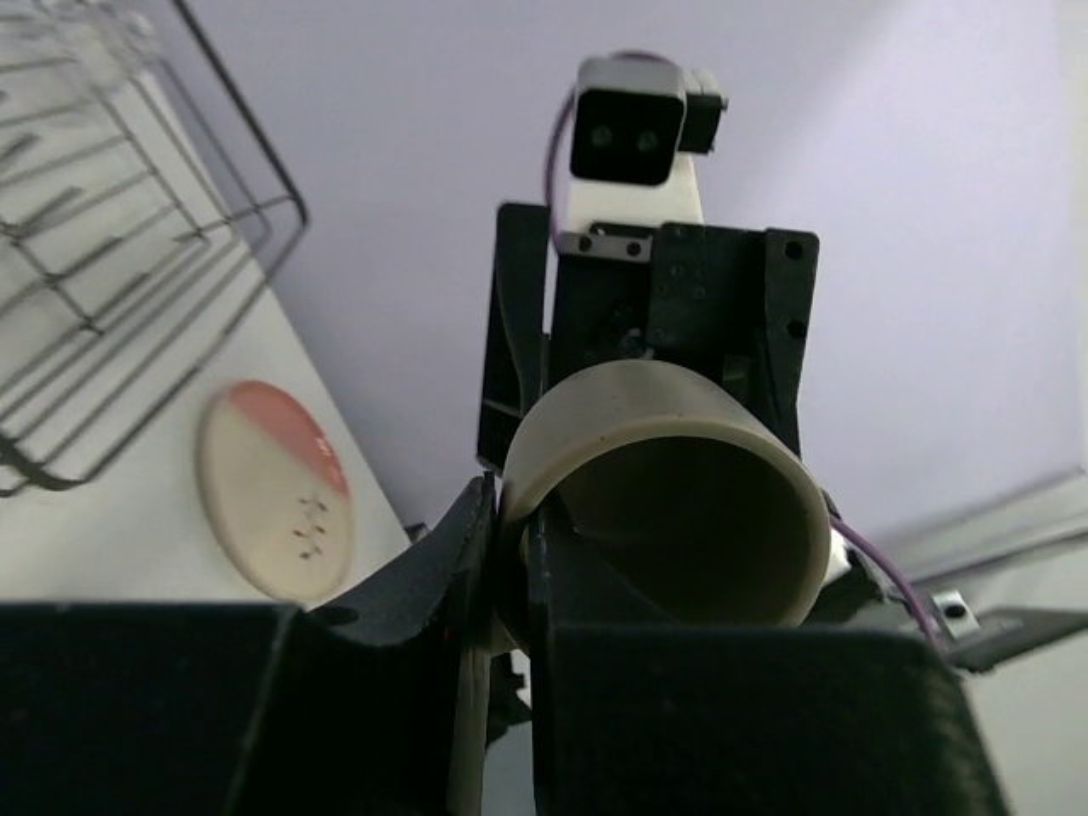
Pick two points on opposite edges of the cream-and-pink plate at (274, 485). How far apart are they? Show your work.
Physical span ≈ 20.1 cm
Edge pixels: (235, 386), (315, 598)
Span in pixels = √((315 - 235)² + (598 - 386)²) = 227 px
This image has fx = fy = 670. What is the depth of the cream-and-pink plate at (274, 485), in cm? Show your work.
Distance = focal length · physical span / span in pixels = 670 · 20.1 / 227 = 59.3 cm
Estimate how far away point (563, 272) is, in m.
0.284
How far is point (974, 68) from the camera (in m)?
0.692
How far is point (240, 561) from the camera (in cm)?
51.6
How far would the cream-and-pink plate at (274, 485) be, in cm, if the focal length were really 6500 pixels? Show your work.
Distance = focal length · physical span / span in pixels = 6500 · 20.1 / 227 = 575.6 cm
